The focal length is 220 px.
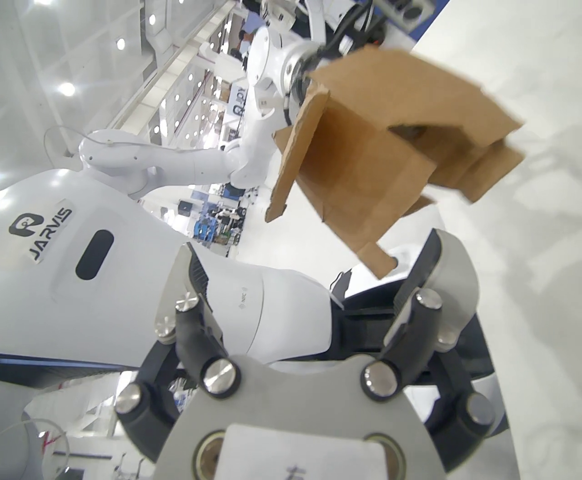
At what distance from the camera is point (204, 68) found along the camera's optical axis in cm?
567.8

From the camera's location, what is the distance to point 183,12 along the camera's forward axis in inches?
185.91

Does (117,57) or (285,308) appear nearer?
(285,308)

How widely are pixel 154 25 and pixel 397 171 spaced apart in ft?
22.533

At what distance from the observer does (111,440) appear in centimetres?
322.3

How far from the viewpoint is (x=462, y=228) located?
1.008ft

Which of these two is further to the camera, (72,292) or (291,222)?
(291,222)

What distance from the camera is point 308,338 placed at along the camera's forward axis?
1.379 ft

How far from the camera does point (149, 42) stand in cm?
453.7

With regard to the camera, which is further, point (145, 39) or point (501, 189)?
point (145, 39)

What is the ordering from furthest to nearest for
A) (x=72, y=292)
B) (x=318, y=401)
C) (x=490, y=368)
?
(x=490, y=368) → (x=72, y=292) → (x=318, y=401)

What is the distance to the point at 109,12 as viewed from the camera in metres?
3.319

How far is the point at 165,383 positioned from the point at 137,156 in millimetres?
467

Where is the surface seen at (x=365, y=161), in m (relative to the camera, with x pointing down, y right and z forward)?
(-0.038, 0.039, 0.123)

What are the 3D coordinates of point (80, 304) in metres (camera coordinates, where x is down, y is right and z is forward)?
(0.089, -0.253, 0.233)

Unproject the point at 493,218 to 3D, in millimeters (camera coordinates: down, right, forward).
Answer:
(-13, 251, 274)

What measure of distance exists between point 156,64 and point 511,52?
697.0 cm

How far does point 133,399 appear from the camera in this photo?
0.202ft

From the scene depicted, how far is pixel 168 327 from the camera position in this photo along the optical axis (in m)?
0.083

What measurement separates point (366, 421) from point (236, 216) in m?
5.896

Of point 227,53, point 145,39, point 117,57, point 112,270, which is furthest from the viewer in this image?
point 227,53

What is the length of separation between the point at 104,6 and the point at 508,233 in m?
5.941

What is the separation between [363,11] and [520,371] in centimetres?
39.9
